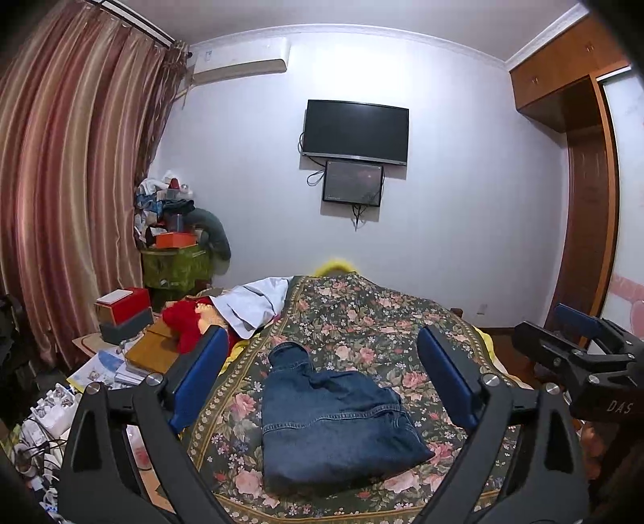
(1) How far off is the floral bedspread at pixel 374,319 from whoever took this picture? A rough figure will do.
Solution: 93 cm
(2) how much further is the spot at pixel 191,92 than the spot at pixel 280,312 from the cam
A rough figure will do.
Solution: 72 cm
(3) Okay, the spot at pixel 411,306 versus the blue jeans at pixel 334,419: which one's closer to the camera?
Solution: the blue jeans at pixel 334,419
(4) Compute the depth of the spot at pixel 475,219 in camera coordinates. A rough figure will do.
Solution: 165 cm
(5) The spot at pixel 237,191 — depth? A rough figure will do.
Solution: 178 cm
